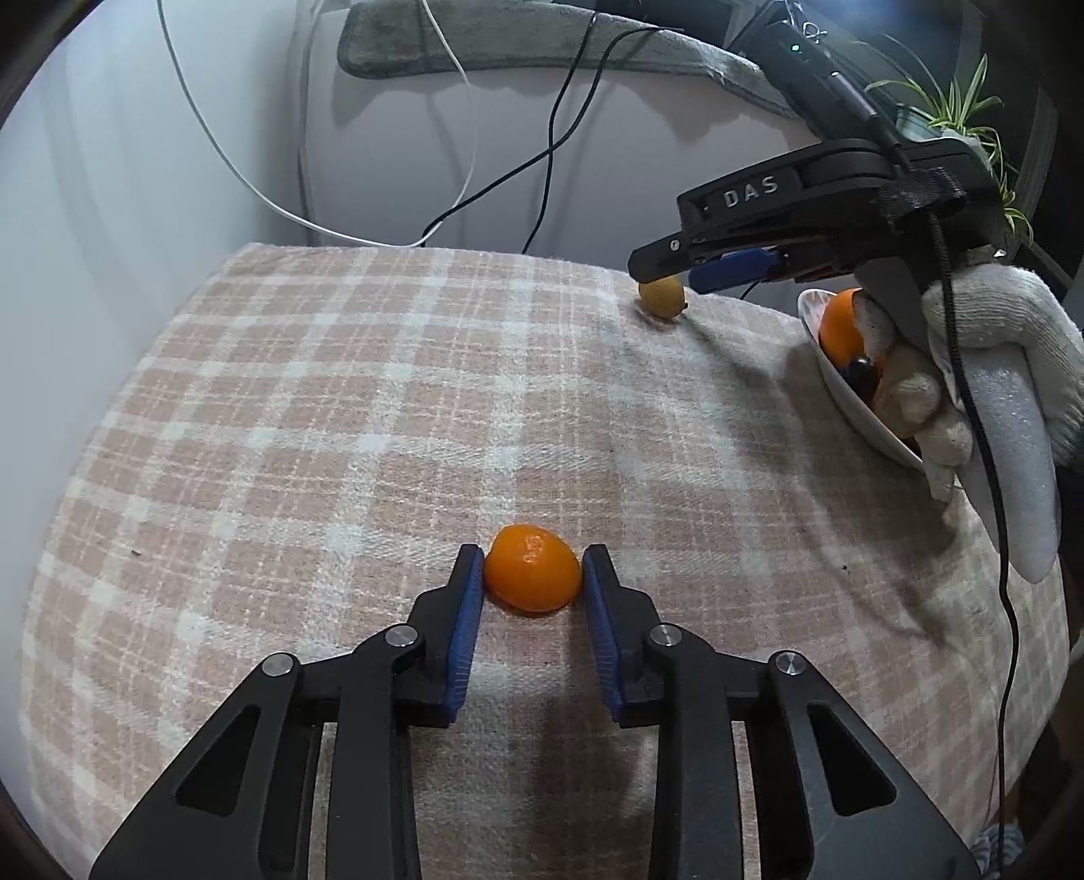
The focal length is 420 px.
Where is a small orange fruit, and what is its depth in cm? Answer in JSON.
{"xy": [534, 569], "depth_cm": 11.0}
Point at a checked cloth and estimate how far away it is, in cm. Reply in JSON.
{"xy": [305, 441], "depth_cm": 14.0}
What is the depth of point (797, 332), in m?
0.256
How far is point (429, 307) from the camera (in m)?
0.198
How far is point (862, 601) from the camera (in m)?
0.132
